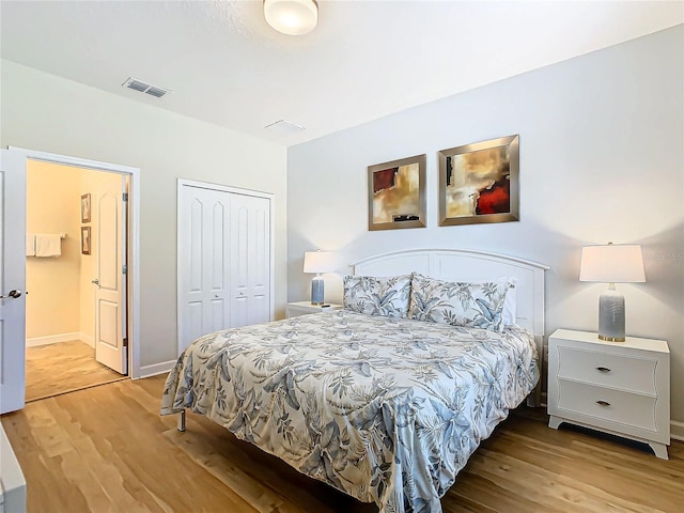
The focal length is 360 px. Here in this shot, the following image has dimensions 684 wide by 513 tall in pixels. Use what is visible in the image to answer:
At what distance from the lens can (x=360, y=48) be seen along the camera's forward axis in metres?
2.57

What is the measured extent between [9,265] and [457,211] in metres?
3.75

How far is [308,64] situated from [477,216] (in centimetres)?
193

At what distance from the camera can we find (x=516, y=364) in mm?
2301

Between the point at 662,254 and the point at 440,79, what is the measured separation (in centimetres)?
210

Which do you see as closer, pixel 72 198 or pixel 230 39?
pixel 230 39

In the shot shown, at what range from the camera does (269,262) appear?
4.78 metres

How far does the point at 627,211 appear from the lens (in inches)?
100

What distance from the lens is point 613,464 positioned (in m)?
2.05

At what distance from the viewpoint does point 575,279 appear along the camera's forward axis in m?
2.74

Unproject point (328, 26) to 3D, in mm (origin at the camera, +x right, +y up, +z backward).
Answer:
(-87, 1500, -2320)

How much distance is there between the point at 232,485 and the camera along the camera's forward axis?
1.86 metres

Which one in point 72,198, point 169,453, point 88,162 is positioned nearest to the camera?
point 169,453

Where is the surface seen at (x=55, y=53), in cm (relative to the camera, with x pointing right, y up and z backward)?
(-216, 152, -268)

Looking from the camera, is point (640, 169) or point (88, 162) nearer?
point (640, 169)

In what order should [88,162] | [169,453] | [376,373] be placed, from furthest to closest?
[88,162] → [169,453] → [376,373]

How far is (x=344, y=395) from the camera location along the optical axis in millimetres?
1519

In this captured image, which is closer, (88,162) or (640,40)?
(640,40)

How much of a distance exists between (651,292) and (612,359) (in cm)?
60

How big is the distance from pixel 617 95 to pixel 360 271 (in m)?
2.67

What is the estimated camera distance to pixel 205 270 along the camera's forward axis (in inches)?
161

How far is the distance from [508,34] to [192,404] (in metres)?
3.21

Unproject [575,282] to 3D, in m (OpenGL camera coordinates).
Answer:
(1.80, -0.20, -2.74)
